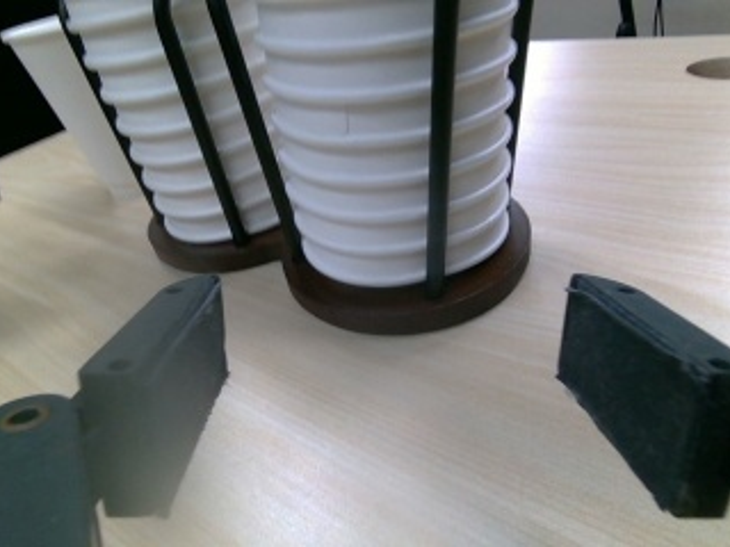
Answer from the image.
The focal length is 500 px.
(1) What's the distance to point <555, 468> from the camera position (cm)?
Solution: 13.5 centimeters.
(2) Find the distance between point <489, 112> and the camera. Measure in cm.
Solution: 15.9 centimeters.
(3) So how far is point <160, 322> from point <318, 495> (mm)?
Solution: 82 millimeters.
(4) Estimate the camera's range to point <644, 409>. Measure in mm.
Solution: 76 millimeters.
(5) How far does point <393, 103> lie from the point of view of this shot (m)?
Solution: 0.146 meters.
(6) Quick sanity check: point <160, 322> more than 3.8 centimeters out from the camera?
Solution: Yes.
